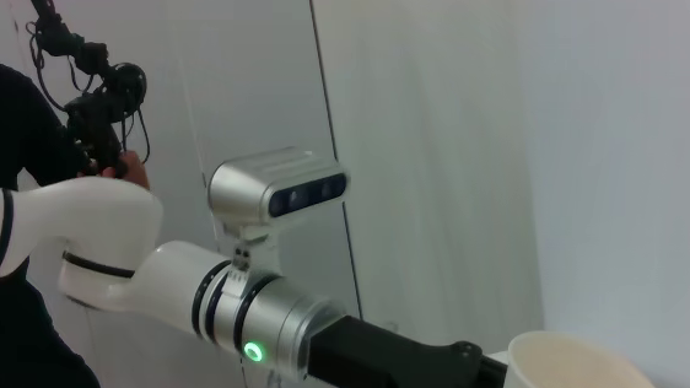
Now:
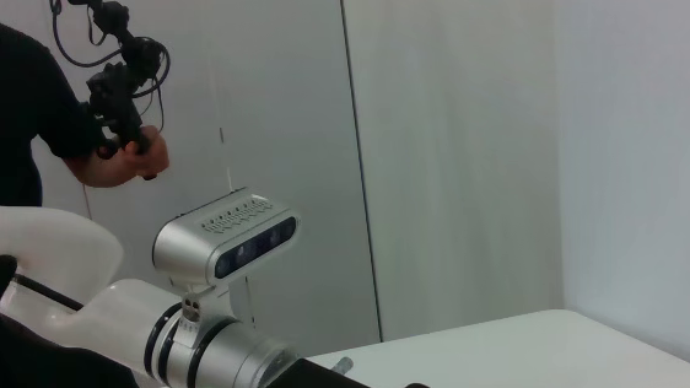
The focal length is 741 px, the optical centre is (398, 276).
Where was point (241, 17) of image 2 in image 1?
[220, 65]
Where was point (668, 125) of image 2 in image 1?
[635, 164]
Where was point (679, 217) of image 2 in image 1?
[651, 252]
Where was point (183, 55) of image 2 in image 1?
[164, 104]
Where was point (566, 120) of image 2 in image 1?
[539, 160]
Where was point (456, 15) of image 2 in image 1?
[429, 59]
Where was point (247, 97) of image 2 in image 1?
[228, 142]
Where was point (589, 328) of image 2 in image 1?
hidden
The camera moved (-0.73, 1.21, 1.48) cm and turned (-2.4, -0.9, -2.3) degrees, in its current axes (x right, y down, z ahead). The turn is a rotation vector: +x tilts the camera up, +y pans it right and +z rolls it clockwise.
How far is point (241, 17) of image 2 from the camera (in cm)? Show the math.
Match in image 1: (220, 65)
Lens distortion: small
With the camera's turn undone = (220, 65) rotated by (2.4, 0.9, 2.3) degrees = (239, 25)
Shift in y = 25 − 17 = 8 px, too small to triangulate
Estimated depth ≈ 180.9 cm
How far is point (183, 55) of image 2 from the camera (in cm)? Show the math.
Match in image 1: (164, 104)
Lens distortion: small
With the camera's turn undone = (164, 104) rotated by (2.4, 0.9, 2.3) degrees = (182, 63)
Shift in y = 63 − 55 = 8 px, too small to triangulate
Estimated depth ≈ 179.9 cm
